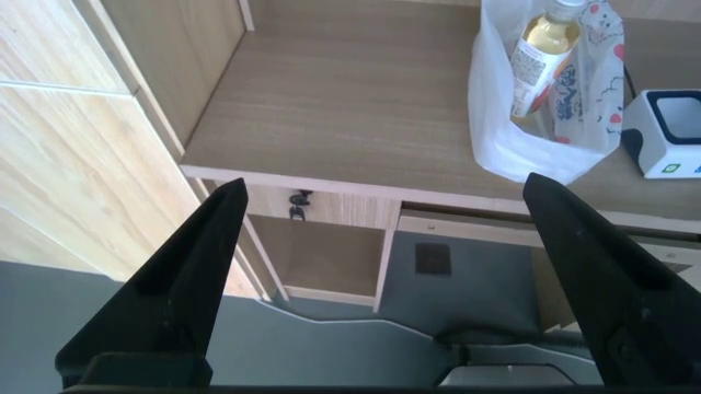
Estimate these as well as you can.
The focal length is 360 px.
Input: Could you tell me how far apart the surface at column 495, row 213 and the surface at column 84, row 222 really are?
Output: 77.7 centimeters
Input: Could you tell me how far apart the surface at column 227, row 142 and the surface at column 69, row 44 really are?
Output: 19.6 centimeters
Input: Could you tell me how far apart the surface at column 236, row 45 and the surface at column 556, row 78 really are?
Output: 50.0 centimeters
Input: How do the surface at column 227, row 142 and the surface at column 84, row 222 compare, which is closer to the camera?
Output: the surface at column 227, row 142
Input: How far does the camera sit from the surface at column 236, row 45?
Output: 61.6 centimeters
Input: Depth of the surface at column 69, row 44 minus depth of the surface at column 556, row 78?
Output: -12.4 centimeters
